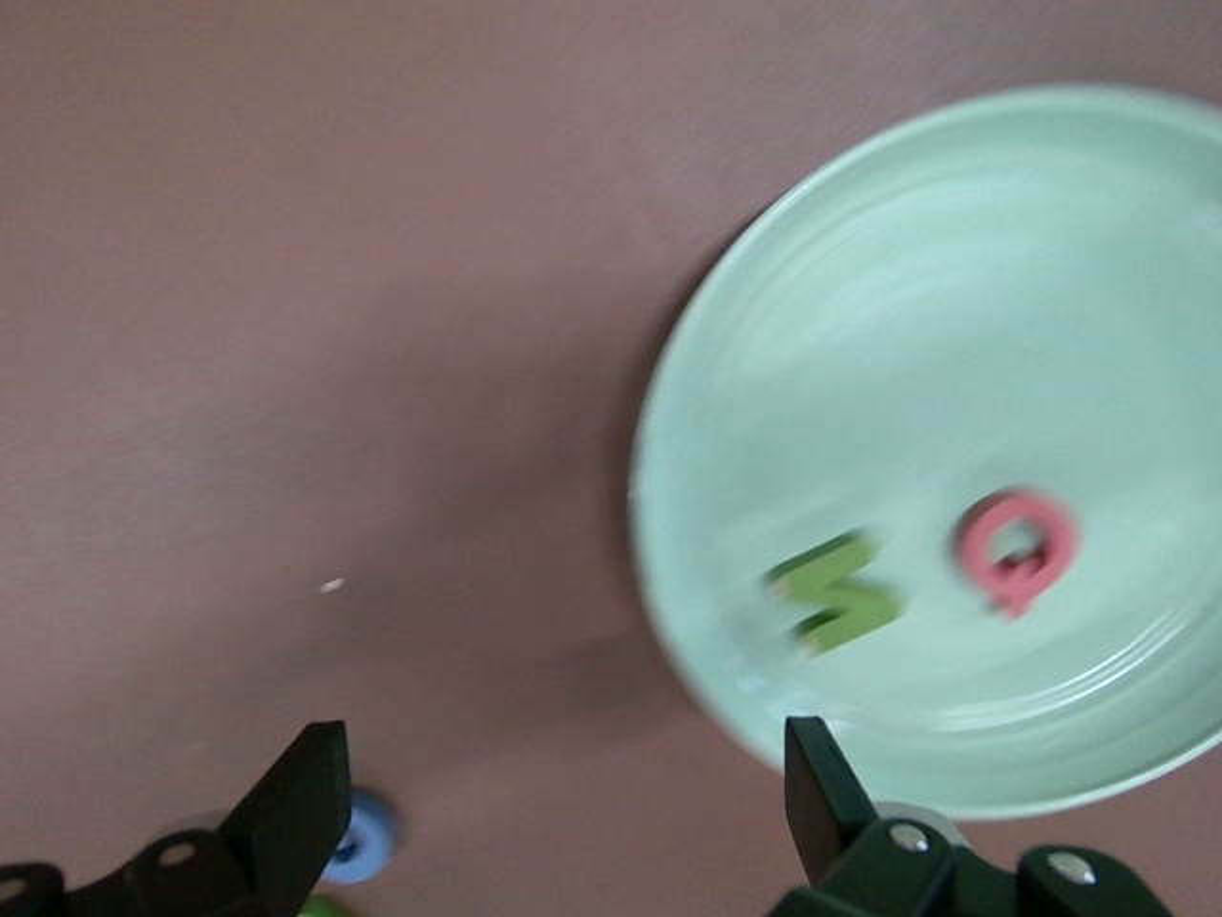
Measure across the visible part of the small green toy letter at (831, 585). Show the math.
Real size ≈ 3.0 cm
Opposite edges: (815, 549), (855, 636)
Size in the image = √((855 - 815)² + (636 - 549)²) = 96 px
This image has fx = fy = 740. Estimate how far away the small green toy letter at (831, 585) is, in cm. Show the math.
Distance from the camera = focal length × real size / size in the image = 740 × 3.0 / 96 = 23.1 cm
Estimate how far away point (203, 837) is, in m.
0.107
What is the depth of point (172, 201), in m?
0.210
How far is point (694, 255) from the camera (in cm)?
20.8
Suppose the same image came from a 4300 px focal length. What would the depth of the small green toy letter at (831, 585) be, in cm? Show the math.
Distance from the camera = focal length × real size / size in the image = 4300 × 3.0 / 96 = 134.4 cm
